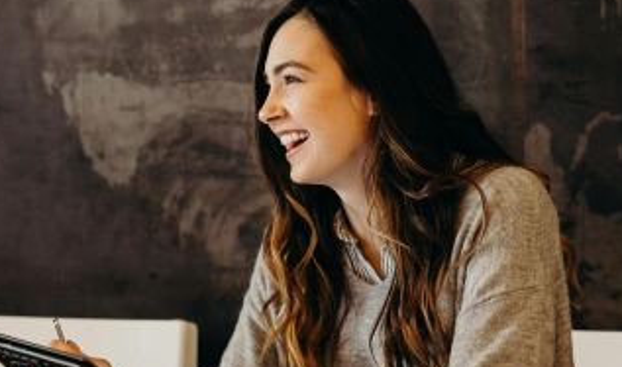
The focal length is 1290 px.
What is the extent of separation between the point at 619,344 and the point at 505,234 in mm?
612

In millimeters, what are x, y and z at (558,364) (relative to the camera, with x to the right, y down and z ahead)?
(327, 239, 1684)

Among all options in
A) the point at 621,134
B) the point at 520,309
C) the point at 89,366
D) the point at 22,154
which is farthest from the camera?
the point at 22,154

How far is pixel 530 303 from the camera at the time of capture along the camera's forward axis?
158 centimetres

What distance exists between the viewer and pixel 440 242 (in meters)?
1.72

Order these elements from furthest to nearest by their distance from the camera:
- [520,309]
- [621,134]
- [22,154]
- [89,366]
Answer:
[22,154] > [621,134] > [520,309] > [89,366]

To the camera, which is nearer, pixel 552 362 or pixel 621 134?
pixel 552 362

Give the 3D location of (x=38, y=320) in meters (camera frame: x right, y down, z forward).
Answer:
(-0.52, 0.26, 2.51)

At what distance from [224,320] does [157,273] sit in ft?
0.62

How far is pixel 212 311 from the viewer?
2.89 m

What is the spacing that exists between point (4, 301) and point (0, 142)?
370mm

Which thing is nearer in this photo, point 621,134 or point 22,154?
point 621,134

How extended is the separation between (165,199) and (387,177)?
47.4 inches

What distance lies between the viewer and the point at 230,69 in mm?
2861

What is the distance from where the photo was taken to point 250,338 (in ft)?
6.16

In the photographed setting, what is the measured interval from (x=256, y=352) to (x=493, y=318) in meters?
0.42

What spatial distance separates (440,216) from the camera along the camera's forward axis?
173cm

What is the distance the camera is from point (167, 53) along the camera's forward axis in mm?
2909

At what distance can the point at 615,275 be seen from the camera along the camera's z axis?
2.54 meters

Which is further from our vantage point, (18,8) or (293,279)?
(18,8)

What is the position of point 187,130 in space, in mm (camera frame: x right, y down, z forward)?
(-275, -118, 2904)

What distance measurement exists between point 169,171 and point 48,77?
0.37m

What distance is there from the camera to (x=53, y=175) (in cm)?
301
